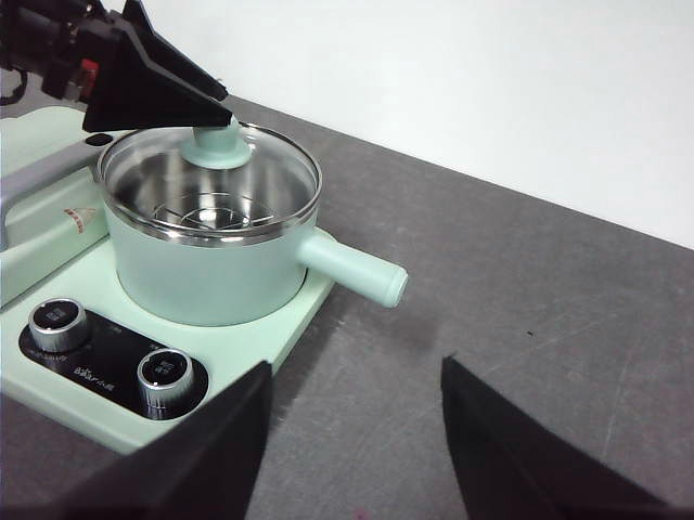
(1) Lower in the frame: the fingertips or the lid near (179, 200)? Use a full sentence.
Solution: The fingertips are lower in the frame.
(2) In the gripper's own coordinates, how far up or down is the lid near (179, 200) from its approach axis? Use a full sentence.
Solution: For the arm to point straight at the lid near (179, 200), its up/down shift in the gripper's own frame is 2.8 centimeters down.
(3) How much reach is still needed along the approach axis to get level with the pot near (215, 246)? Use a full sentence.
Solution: The approach depth from the fingertips to the pot near (215, 246) is about 19.6 centimeters.
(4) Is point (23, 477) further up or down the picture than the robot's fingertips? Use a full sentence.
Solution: In the picture, point (23, 477) appears further down.
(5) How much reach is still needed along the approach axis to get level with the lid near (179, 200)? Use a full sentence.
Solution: The approach depth from the fingertips to the lid near (179, 200) is about 28.4 centimeters.
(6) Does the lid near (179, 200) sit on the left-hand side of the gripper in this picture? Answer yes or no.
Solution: Yes.
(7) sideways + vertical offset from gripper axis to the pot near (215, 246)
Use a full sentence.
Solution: The in-plane displacement from the gripper axis to the pot near (215, 246) amounts to 9.2 centimeters left and 3.6 centimeters down.
